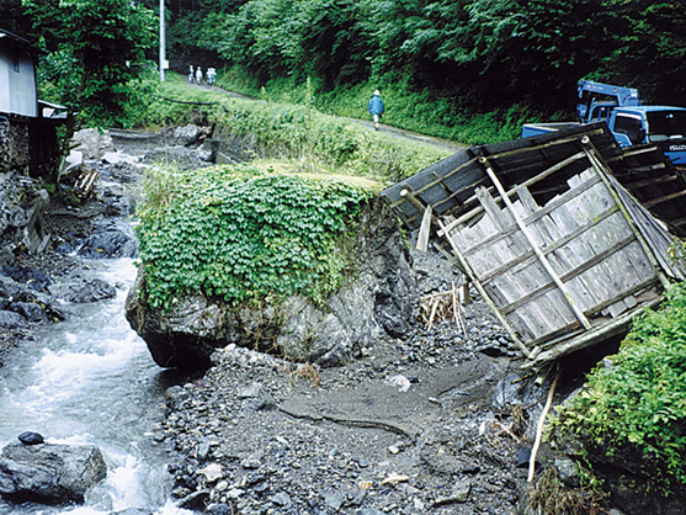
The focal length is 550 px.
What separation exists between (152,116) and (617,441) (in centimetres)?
3691

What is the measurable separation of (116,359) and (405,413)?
6727mm

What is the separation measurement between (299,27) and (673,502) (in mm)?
34909

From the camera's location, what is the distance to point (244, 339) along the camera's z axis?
10759 millimetres

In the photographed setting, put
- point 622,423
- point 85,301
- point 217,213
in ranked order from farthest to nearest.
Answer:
point 85,301 > point 217,213 > point 622,423

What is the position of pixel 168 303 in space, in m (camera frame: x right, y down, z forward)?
(-3.34, 0.88, 10.48)

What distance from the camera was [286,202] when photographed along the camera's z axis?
10929mm

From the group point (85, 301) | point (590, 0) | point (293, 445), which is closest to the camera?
point (293, 445)

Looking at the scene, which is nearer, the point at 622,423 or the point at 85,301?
the point at 622,423

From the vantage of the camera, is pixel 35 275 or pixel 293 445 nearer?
pixel 293 445

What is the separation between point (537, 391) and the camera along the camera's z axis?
8121 millimetres

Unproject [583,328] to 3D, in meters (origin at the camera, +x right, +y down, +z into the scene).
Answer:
(3.38, 1.00, 7.66)

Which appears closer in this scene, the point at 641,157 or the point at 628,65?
the point at 641,157

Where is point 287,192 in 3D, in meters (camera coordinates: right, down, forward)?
(-1.10, -1.29, 10.92)

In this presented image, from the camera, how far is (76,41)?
21.1m

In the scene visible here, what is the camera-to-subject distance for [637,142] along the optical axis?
55.0 feet

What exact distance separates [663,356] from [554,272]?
88.9 inches

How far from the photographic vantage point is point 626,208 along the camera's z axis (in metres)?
7.78

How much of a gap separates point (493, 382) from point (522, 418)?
2.02 m

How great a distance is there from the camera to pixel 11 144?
19.4 meters

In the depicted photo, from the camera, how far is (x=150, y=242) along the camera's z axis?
10.6 m

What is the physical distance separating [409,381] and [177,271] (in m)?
4.88

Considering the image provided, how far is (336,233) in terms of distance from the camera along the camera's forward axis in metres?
11.3
